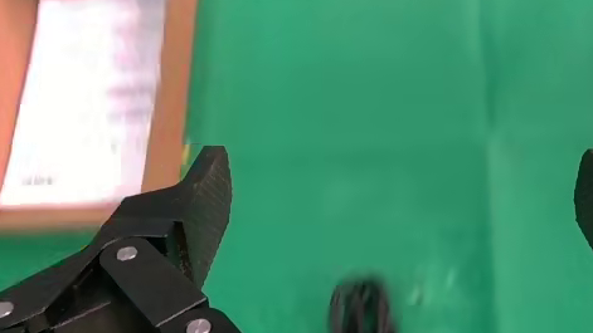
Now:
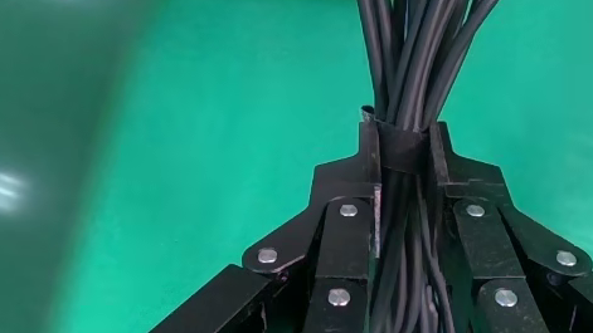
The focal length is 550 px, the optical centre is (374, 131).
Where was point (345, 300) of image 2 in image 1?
on the gripper
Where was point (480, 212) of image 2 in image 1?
on the gripper
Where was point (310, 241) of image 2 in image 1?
on the gripper
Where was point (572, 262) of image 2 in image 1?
on the gripper
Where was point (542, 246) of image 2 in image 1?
on the gripper
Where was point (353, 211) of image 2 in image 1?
on the gripper
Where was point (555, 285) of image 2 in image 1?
on the gripper
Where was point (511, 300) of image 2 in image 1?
on the gripper
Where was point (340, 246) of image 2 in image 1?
on the gripper
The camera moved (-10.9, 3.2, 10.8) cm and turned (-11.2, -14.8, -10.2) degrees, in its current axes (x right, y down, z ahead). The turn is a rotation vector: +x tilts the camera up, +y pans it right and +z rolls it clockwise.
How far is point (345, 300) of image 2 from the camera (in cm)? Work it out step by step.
Same point in image 1: it moves with the camera, so can't triangulate
Depth ≈ 9.4 cm
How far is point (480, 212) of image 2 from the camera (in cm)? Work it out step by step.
Same point in image 1: it moves with the camera, so can't triangulate
Depth ≈ 12.0 cm
